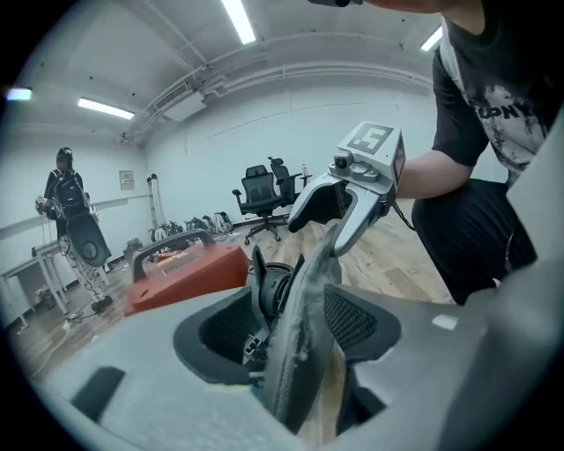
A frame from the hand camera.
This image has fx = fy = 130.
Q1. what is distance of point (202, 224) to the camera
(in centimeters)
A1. It's about 239.6 centimeters away.

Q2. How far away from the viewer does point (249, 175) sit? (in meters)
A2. Around 2.017 meters.

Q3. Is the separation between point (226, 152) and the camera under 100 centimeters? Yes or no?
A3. No.

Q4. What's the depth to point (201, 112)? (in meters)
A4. The camera is 2.238 meters from point (201, 112).

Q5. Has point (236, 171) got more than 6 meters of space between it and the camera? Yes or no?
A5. No.

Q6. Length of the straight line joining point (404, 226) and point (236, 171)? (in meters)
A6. Around 2.809 meters.

